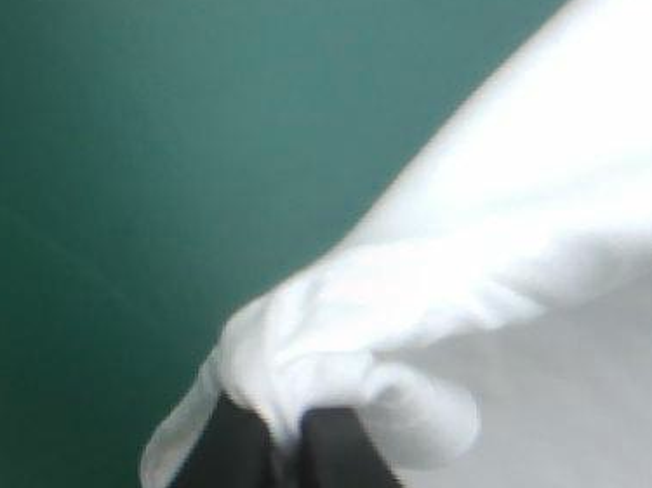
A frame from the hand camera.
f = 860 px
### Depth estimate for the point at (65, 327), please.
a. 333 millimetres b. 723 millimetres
a

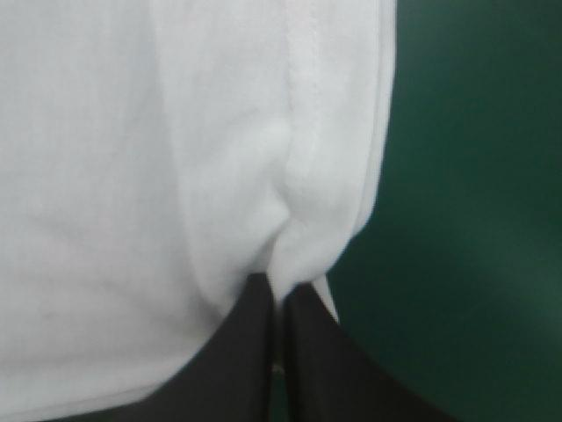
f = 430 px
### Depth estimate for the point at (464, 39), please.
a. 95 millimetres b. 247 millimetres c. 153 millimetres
a

